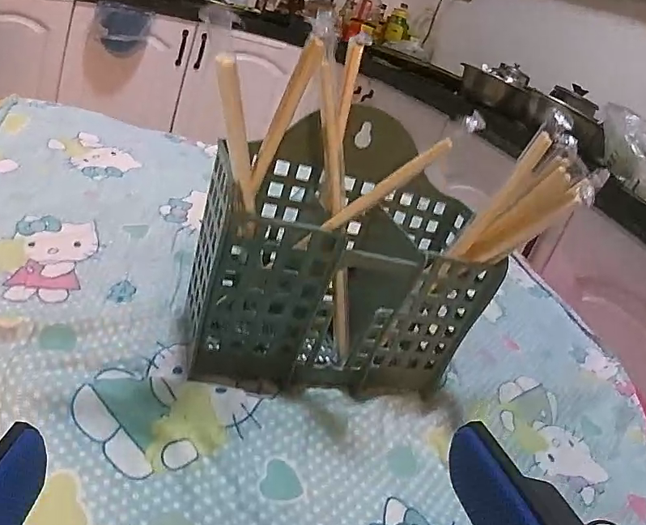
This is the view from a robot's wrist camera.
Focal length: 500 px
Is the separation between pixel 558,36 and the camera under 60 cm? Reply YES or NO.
NO
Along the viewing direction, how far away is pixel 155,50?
approximately 145.2 cm
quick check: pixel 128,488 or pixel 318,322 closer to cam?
pixel 128,488
